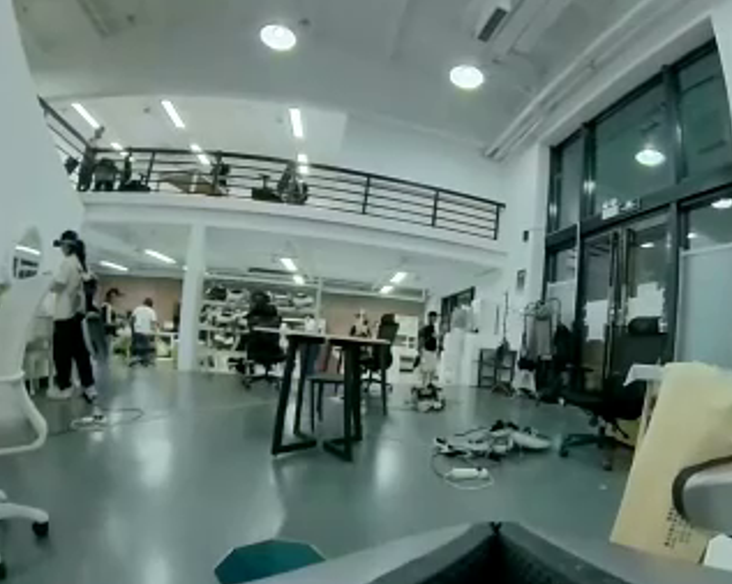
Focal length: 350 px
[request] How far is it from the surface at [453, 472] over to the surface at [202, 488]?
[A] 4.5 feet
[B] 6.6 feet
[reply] [A] 4.5 feet
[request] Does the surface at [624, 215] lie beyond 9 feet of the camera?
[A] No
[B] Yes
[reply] [B] Yes
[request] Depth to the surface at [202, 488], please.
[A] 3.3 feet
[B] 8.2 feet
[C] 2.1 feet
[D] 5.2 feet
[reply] [D] 5.2 feet
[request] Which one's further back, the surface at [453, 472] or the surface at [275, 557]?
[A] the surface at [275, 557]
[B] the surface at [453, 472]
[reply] [B] the surface at [453, 472]
